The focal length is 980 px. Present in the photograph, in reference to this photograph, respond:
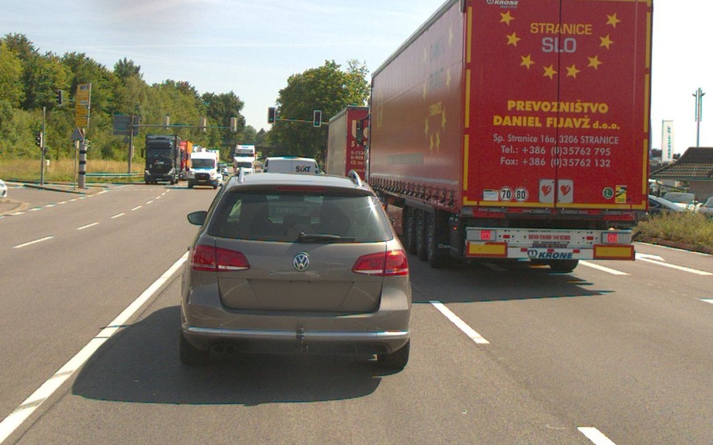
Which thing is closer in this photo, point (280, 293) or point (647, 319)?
point (280, 293)

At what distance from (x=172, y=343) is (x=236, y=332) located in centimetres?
215

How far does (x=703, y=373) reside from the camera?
7806mm

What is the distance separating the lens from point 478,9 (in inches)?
510

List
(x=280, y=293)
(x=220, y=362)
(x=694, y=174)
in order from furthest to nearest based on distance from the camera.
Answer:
1. (x=694, y=174)
2. (x=220, y=362)
3. (x=280, y=293)

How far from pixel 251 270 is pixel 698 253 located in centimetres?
1559

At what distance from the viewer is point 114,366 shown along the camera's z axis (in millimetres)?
7345

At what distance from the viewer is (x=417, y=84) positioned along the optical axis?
58.7ft

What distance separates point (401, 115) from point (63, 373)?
44.9 ft

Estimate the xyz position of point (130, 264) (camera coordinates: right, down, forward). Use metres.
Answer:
(-3.59, 0.63, 15.45)

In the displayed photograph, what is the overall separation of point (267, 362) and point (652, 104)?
7.94 meters

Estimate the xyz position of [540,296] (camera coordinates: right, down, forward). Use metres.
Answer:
(2.33, 0.89, 12.58)

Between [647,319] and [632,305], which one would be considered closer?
[647,319]

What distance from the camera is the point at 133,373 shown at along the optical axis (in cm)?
713

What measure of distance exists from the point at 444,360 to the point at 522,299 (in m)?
4.32

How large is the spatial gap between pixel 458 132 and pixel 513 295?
228 cm

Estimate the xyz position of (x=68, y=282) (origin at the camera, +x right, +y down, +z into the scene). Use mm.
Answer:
(-3887, 779, 13080)

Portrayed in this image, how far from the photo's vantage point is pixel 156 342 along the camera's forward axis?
8.49 m

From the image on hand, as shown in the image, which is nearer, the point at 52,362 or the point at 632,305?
the point at 52,362

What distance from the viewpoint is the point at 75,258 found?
53.9 ft

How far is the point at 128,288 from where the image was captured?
1230 centimetres

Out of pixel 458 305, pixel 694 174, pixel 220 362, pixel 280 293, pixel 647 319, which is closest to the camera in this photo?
pixel 280 293

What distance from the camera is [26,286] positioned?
12755mm
